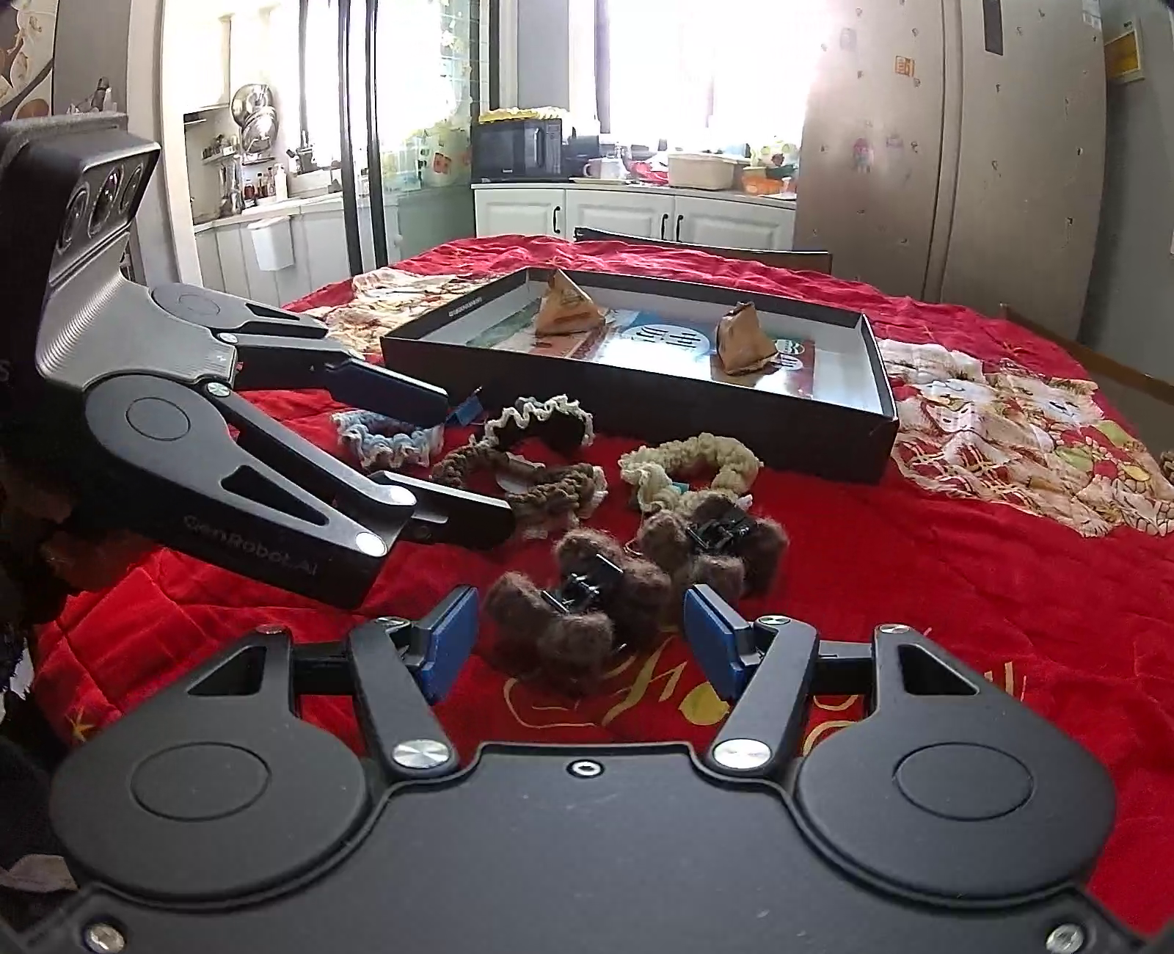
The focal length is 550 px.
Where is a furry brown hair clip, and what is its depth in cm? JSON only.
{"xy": [609, 601], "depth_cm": 17.4}
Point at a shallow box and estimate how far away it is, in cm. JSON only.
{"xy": [821, 412], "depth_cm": 25.8}
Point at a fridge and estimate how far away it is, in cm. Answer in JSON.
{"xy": [952, 166], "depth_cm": 104.5}
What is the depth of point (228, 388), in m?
0.139
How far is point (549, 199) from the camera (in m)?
2.024
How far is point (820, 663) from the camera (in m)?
0.084
